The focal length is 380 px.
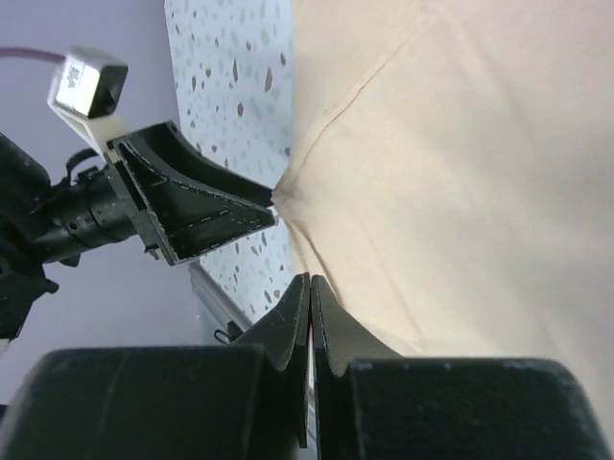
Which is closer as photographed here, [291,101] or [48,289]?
[48,289]

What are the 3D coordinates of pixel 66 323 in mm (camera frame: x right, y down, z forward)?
(-486, 171, 731)

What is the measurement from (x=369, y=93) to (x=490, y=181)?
100mm

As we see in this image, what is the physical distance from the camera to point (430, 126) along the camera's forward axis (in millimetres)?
209

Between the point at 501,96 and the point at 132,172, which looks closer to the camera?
the point at 501,96

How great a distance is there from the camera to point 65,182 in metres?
0.303

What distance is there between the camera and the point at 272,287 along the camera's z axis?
0.550 m

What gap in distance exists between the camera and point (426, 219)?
22.3 centimetres

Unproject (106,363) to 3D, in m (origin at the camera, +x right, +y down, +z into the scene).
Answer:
(-0.018, 0.011, 0.033)

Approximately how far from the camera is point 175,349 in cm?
3.4

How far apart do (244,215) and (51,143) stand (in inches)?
19.04

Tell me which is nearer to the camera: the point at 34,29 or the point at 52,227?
the point at 52,227

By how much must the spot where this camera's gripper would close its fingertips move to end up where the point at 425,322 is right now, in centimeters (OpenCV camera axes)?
(6.9, 3.5, 8.1)

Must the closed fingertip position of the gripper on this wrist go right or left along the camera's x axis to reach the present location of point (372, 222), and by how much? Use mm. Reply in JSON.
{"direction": "right", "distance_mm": 40}

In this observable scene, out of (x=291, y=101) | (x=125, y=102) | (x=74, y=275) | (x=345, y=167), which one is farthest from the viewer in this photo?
(x=74, y=275)

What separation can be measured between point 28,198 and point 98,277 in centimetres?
51.8

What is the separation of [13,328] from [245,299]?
37.0 cm

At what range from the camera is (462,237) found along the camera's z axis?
20.6 centimetres

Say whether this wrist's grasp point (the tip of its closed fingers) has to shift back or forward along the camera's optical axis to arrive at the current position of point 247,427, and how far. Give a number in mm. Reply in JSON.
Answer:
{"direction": "back", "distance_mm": 116}

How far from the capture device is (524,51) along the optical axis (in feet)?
0.545

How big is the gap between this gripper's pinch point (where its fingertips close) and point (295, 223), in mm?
175

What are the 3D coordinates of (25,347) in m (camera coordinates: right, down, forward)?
(-0.545, 0.210, 0.702)

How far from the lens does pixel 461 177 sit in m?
0.198

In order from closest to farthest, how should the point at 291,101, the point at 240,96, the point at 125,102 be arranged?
the point at 291,101 < the point at 240,96 < the point at 125,102

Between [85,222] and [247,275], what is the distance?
0.339 metres

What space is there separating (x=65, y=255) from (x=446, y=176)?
12.01 inches

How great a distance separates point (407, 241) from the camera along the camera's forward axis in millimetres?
235
